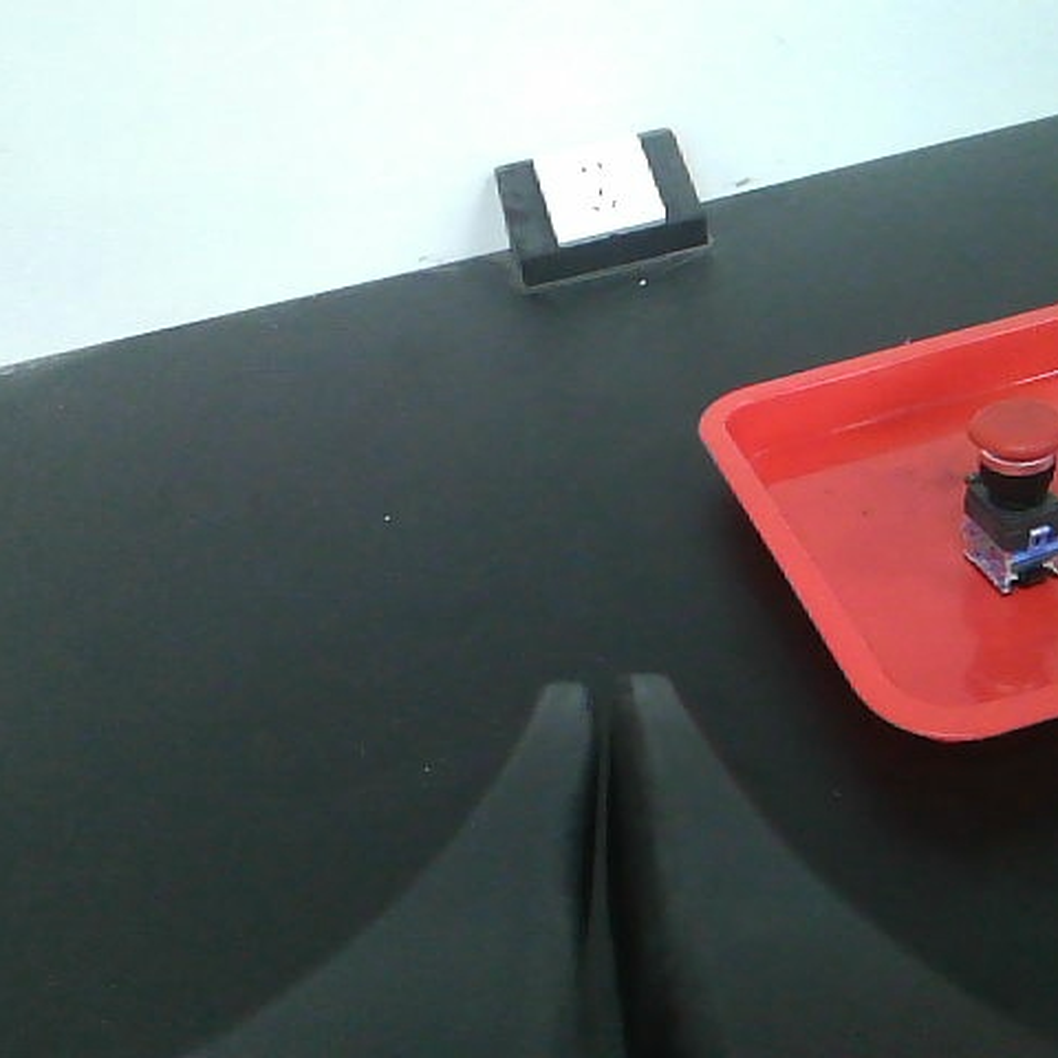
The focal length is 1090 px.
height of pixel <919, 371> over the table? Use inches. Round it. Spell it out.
one inch
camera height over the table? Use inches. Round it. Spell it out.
thirteen inches
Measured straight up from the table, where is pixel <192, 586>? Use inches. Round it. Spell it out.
zero inches
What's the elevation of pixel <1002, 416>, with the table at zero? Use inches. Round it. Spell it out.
three inches
